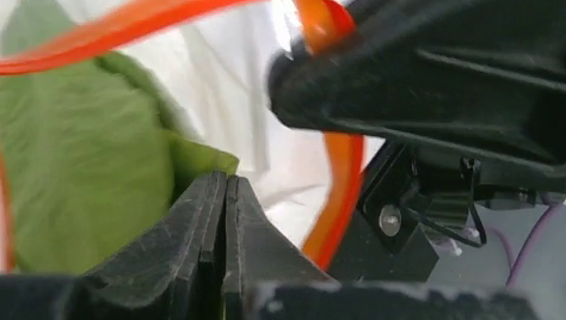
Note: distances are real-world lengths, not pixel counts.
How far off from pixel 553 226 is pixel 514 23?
675 mm

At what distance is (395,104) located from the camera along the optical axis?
0.13 m

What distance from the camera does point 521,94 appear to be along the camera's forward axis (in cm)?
13.9

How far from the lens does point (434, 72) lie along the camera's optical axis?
0.13 metres

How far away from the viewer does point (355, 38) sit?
0.404ft

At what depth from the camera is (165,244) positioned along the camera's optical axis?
0.09 meters

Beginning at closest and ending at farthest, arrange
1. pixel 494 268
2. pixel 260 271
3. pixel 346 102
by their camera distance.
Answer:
pixel 260 271
pixel 346 102
pixel 494 268

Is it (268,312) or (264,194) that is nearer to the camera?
(268,312)

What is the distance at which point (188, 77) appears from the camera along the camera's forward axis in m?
0.39

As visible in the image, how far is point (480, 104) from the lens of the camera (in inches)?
5.49

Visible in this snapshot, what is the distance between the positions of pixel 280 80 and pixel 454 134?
5.0 centimetres

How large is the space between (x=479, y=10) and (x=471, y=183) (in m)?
0.38

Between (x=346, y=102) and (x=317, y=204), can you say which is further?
(x=317, y=204)

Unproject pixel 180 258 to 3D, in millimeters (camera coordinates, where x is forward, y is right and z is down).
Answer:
(86, -17, 16)

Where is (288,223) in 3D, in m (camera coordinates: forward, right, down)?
(0.443, 0.003, 0.053)

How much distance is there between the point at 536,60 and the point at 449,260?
18.74 inches

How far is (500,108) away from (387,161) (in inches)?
14.90

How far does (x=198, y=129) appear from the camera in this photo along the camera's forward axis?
1.284ft

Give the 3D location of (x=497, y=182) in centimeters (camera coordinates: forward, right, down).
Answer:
(44.2, 17.5, 1.7)

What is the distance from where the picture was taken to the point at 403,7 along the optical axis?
0.12 meters

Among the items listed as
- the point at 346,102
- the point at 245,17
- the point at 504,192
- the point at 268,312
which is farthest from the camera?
the point at 504,192

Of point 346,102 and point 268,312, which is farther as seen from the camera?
point 346,102

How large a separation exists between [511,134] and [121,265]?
4.41 inches
